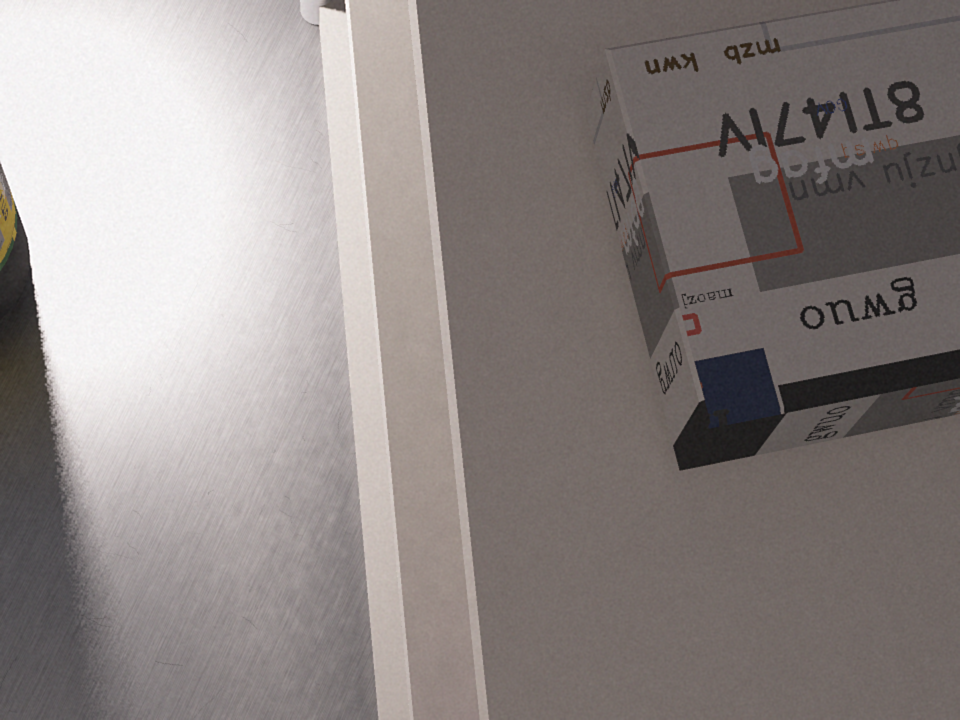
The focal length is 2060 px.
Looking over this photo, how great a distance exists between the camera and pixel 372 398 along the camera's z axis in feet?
2.75

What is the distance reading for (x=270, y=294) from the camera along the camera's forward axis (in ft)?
2.85

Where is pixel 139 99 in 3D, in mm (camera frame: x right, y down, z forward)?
(-148, -113, 893)

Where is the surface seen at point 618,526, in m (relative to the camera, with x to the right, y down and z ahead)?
(0.025, 0.030, 0.365)

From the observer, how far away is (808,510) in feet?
1.21

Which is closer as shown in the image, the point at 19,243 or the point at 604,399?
the point at 604,399

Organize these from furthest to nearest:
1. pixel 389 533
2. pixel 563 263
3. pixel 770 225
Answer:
1. pixel 389 533
2. pixel 563 263
3. pixel 770 225

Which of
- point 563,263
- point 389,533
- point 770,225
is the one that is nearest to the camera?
point 770,225

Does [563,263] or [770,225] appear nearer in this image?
[770,225]

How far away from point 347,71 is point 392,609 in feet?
0.77

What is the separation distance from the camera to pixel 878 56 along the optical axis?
366 millimetres

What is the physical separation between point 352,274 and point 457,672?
12.01 inches

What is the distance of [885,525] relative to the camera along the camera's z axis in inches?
14.51

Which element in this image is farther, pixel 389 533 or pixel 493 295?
pixel 389 533

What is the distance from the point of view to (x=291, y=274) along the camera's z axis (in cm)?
87.3

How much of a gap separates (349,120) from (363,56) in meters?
0.24

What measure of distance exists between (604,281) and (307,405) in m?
0.49

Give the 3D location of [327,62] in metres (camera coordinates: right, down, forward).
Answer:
(-0.066, -0.128, 0.885)

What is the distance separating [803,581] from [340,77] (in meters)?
0.56

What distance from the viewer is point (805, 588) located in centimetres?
36.4

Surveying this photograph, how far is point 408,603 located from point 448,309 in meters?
0.23

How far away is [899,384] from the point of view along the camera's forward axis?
34.7cm

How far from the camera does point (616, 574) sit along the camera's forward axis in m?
0.36
